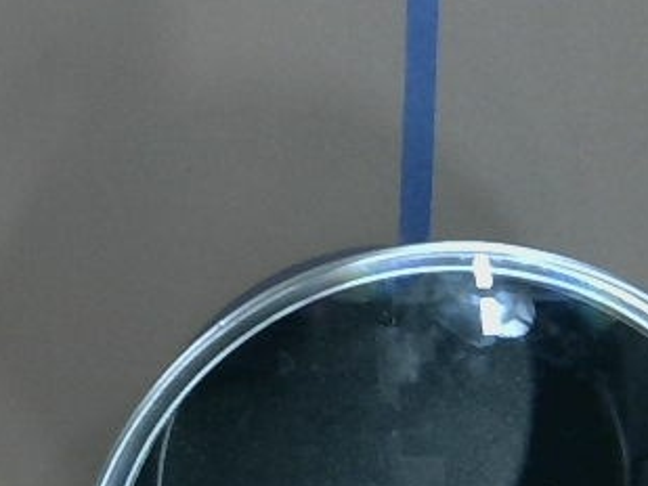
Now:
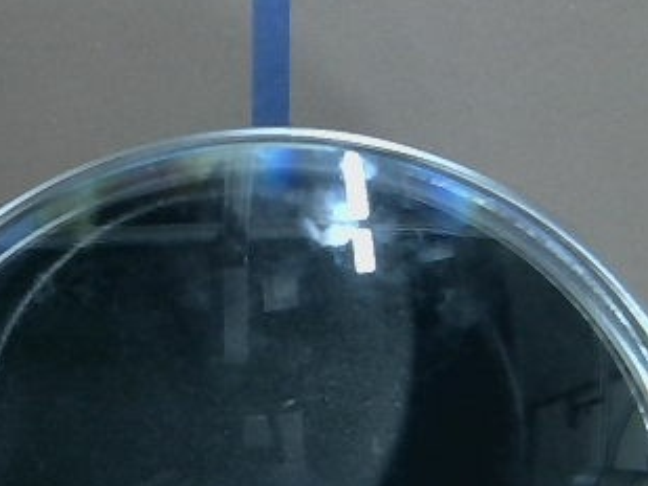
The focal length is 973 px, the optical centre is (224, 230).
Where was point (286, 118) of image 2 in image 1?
[429, 205]
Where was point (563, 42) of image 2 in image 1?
out of view
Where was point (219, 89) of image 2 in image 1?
[373, 179]
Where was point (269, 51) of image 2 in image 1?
[417, 148]
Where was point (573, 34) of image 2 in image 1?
out of view
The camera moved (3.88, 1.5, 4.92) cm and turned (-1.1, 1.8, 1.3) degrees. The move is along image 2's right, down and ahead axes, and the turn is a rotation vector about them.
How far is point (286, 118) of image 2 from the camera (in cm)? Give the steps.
Match in image 1: (429, 205)
Lens distortion: small
Without the rotation = (429, 205) rotated by (1.1, -1.8, -1.3) degrees = (397, 182)
Shift in x = 397 - 286 = 111 px
Pixels from centre = 397 - 224 = 173 px
Depth = (focal length * move right - pixels from centre * move ahead) / shift = (973 * 3.88 - 173 * 4.92) / 111 = (3775.24 - 851.16) / 111 = 2924.08 / 111 = 26.3 cm
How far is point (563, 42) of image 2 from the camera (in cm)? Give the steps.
Match in image 1: out of view, so can't triangulate
Depth ~ 26.6 cm
